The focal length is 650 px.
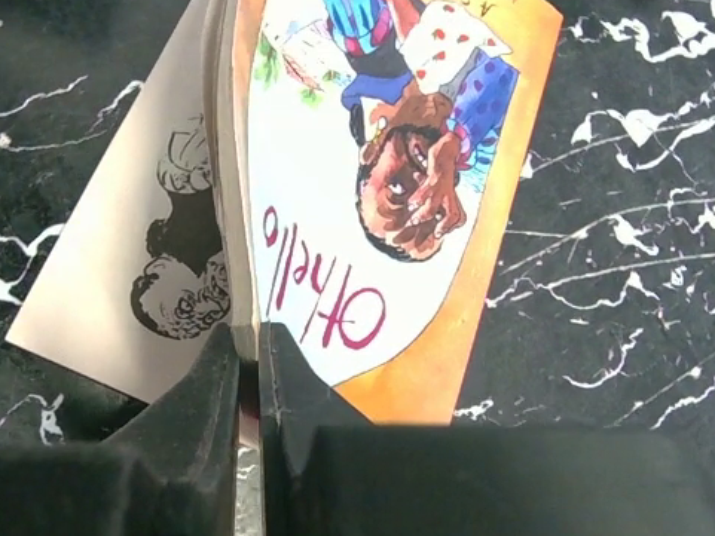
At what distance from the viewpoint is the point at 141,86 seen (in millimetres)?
192

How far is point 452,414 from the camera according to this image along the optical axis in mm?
209

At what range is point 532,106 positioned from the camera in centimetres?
25.3

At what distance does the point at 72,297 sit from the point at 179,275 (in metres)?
0.031

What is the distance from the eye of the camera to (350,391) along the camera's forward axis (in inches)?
7.37

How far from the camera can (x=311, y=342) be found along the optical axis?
0.579 feet

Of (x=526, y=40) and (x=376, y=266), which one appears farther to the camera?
(x=526, y=40)

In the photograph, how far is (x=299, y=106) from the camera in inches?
6.80

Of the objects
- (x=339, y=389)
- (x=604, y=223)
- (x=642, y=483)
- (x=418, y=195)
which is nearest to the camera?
(x=642, y=483)

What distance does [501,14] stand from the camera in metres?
0.252

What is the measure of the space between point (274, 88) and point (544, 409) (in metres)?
0.139

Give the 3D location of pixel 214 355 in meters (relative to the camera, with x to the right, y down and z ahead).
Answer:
(-0.026, 0.016, 0.116)

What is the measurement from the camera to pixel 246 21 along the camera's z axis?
5.71 inches

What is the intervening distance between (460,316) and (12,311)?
0.137 m

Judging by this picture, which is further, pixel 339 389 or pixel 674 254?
pixel 674 254

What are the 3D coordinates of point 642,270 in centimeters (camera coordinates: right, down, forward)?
(10.4, 0.1, 25.7)

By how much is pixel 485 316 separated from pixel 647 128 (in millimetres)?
115

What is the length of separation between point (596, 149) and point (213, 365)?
0.200 metres

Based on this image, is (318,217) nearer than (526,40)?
Yes

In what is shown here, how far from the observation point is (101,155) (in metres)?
0.182

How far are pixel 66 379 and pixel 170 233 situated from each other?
0.051 m

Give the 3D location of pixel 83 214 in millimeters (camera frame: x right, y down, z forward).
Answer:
(-79, -15, 176)

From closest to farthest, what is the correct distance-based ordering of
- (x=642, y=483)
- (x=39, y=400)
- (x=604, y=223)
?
(x=642, y=483) → (x=39, y=400) → (x=604, y=223)
